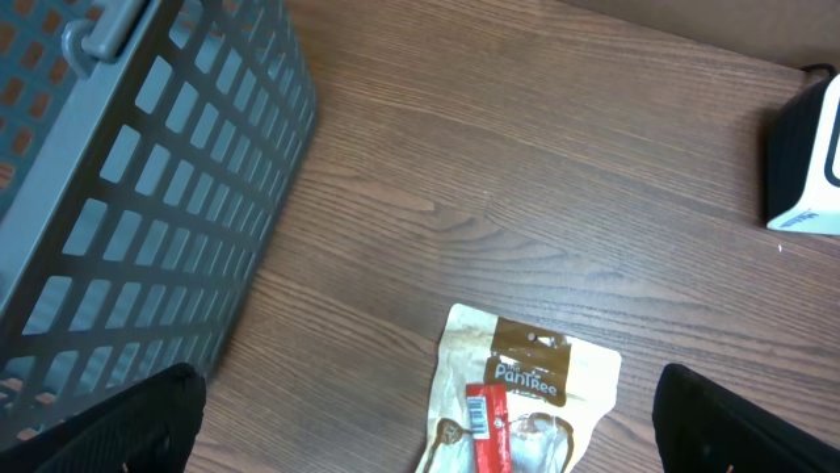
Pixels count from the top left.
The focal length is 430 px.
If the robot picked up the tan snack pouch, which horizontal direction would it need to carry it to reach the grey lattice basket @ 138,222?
left
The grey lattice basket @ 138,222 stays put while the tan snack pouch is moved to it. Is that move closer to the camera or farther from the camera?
closer
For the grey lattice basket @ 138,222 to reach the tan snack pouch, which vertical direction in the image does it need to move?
down
